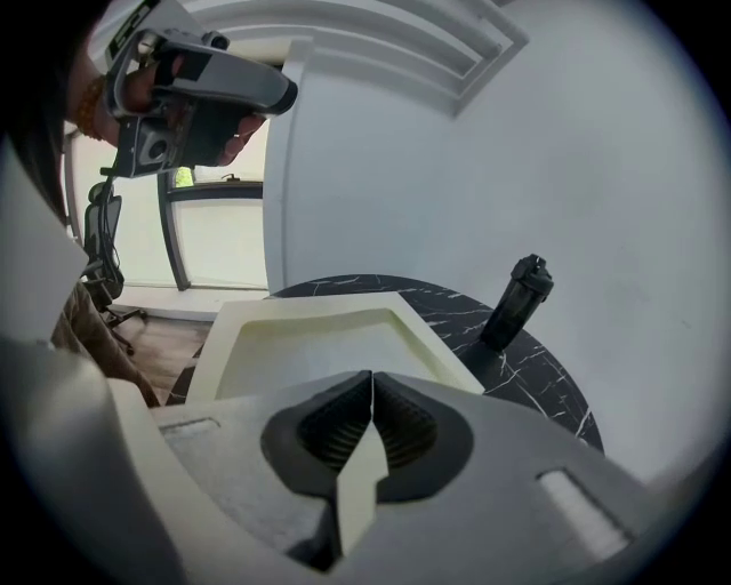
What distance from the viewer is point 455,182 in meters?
0.877

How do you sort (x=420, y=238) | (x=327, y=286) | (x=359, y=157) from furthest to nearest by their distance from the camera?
(x=420, y=238) → (x=359, y=157) → (x=327, y=286)

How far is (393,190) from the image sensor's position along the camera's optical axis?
98.2cm

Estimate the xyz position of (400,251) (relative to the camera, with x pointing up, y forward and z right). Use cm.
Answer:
(27.1, 121.0, 23.7)

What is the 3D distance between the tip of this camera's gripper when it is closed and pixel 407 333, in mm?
175

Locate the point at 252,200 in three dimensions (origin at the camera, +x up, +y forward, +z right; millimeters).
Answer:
(653, 1048, -835)

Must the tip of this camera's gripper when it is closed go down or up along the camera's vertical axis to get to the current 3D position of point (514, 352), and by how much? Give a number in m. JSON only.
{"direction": "down", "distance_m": 0.096}

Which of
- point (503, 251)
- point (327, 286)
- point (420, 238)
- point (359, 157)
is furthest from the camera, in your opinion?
point (420, 238)

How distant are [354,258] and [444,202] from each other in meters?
0.695

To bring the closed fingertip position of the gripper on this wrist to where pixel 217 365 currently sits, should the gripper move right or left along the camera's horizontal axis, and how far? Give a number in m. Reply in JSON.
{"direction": "left", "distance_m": 0.157}

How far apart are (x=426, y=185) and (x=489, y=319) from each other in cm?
100.2

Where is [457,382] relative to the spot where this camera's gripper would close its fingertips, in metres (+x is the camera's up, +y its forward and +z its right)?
(-0.060, 0.076, 0.117)

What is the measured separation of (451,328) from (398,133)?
1.108 meters

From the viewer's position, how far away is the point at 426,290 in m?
0.514

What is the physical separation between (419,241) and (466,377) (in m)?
1.139

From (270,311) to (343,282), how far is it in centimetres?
25.1

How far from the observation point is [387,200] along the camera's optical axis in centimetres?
100.9

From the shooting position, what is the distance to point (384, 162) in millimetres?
888

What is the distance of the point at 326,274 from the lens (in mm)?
1176

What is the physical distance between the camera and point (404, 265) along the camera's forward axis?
1.275 m

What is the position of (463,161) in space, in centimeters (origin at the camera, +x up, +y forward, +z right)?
(74.9, 79.8, 56.0)

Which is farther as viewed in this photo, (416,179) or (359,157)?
(416,179)

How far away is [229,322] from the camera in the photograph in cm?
19.9

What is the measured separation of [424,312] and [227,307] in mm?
401

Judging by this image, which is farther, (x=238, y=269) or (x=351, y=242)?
(x=238, y=269)

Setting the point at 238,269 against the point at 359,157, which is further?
the point at 238,269

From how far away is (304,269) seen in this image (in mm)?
1118
